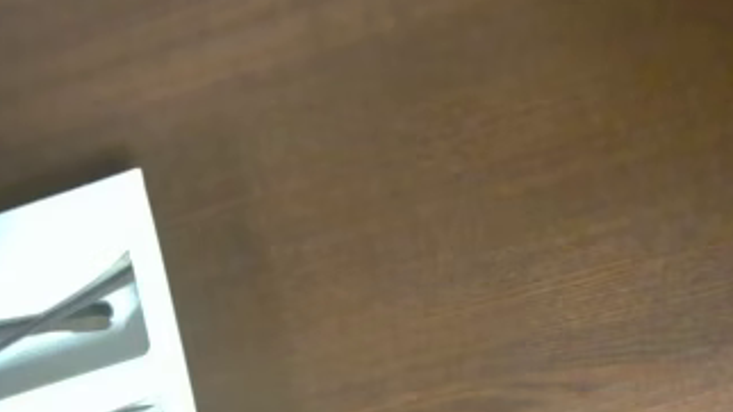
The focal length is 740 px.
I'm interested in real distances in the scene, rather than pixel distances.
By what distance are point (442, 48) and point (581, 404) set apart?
0.26 meters

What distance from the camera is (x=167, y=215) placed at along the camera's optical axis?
51.6cm

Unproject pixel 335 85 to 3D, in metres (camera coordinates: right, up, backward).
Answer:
(-0.020, 0.084, -0.522)

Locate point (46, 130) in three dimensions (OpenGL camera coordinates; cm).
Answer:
(-23.0, 5.4, -54.8)

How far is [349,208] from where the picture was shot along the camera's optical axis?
1.629 feet

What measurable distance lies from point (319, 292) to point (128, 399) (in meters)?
0.14

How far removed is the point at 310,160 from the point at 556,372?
0.701ft

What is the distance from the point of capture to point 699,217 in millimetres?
459

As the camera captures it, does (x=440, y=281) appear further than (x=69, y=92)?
No

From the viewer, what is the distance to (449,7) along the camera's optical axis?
0.52m

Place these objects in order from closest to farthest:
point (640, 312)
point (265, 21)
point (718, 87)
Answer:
point (640, 312)
point (718, 87)
point (265, 21)

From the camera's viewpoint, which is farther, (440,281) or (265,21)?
(265,21)

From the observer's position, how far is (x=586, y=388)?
443 mm

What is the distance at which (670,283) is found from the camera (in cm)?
45.1

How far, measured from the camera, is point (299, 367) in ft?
1.55

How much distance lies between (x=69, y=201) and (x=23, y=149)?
105 millimetres

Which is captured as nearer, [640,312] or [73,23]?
[640,312]

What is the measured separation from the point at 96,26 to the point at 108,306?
21.3 cm

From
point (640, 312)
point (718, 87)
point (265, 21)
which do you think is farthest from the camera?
point (265, 21)

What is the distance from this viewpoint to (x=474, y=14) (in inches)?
20.46

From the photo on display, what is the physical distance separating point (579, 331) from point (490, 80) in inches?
7.03

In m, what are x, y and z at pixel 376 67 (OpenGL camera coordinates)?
(0.008, 0.097, -0.521)

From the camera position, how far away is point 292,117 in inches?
20.50
